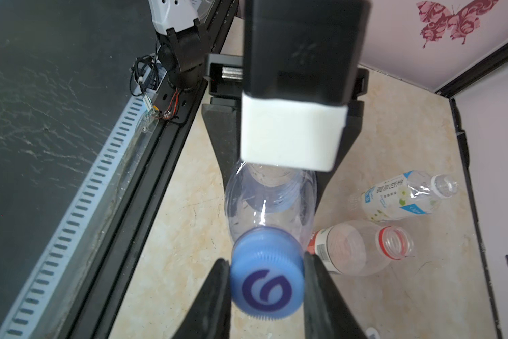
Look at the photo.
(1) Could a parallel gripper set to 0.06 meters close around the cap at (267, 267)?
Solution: yes
